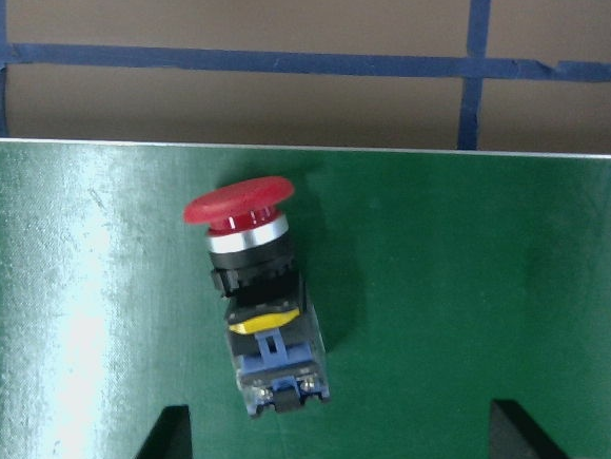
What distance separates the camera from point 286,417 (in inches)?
7.75

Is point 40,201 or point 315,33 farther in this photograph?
point 315,33

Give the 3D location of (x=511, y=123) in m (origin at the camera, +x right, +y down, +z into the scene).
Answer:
(0.105, -0.054, 0.251)

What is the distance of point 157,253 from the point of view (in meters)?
0.190

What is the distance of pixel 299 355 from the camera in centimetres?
17.5

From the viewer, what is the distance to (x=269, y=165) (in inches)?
7.27

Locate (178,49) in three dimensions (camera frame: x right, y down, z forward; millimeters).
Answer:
(-64, -91, 247)

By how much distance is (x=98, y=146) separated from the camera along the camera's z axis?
18.5 centimetres

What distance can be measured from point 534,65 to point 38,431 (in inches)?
11.14

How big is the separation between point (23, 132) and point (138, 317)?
13.2 cm

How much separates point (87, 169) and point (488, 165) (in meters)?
0.151

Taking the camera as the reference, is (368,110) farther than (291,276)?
Yes

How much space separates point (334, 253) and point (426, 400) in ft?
0.229

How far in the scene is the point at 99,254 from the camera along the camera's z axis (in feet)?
0.624

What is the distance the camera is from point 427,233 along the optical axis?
18.8 cm

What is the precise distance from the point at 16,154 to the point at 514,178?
0.619 feet

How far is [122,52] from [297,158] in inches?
4.96

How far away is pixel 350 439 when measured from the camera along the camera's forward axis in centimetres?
19.8

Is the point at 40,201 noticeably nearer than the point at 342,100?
Yes

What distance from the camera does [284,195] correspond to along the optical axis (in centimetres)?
17.9

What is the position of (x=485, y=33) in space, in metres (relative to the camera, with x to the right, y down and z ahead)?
(0.089, -0.097, 0.244)
